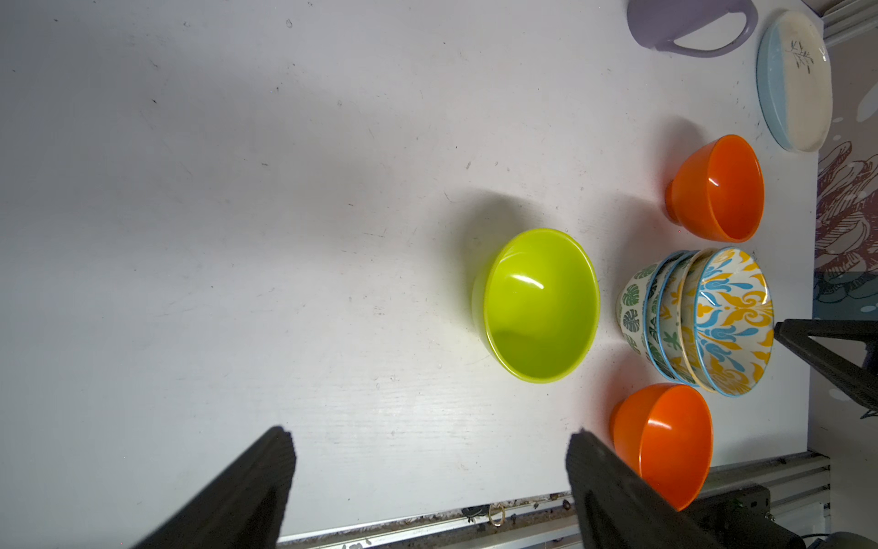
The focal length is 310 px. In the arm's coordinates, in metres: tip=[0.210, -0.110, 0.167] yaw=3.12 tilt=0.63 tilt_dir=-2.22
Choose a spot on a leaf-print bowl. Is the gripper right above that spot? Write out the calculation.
Leaf-print bowl: pixel (634, 304)
Where the gripper would land: (354, 343)
Offset right in the image: about 0.260 m
Offset up in the image: about 0.023 m
Image right, in the arm's axes = (cos(yaw), sin(yaw)) = (cos(3.12), sin(3.12)) = (-1.000, 0.022)
Image up, in the arm's axes = (-sin(yaw), cos(yaw)) = (-0.022, -1.000)
Move = offset right * image right + offset up * image up = 0.260 * (-1.000, 0.022) + 0.023 * (-0.022, -1.000) = (-0.261, -0.017) m
New position = tip + move = (0.210, -0.110) + (-0.261, -0.017) = (-0.051, -0.127) m
Length of the move = sqrt((-0.261)^2 + (-0.017)^2) = 0.262 m
Lined up (within 0.02 m)? 0.262 >= 0.02, so no
